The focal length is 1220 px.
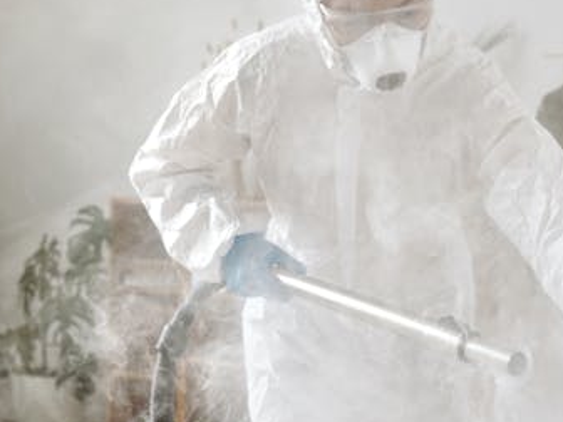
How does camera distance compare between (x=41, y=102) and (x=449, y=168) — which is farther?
(x=41, y=102)

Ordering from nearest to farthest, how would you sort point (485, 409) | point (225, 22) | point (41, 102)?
1. point (485, 409)
2. point (225, 22)
3. point (41, 102)

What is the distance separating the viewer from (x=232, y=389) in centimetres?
213

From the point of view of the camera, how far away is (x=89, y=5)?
442 cm

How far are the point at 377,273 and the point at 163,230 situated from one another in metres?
0.31

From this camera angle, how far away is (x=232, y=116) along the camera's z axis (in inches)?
68.0

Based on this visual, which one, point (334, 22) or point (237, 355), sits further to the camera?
point (237, 355)

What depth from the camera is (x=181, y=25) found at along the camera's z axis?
13.6 ft

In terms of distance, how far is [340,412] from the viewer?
162cm

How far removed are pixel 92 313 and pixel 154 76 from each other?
943 millimetres

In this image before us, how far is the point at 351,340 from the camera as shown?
1.65 metres

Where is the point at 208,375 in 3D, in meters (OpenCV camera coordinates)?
(-0.13, 0.30, 2.19)

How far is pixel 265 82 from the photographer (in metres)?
1.70

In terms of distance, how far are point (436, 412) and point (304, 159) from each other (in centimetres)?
39

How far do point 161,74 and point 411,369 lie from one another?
2.74 metres

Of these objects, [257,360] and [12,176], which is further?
[12,176]

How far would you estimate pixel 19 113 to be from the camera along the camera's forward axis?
16.1ft

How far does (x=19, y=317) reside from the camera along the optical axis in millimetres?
4831

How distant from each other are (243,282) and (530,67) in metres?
2.06

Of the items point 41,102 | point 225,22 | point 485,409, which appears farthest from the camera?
point 41,102

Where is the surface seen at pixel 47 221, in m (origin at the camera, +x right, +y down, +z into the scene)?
(-0.94, 0.04, 4.90)

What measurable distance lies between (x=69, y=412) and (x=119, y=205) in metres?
0.79

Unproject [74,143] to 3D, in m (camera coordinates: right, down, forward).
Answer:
(-0.79, -0.26, 4.69)
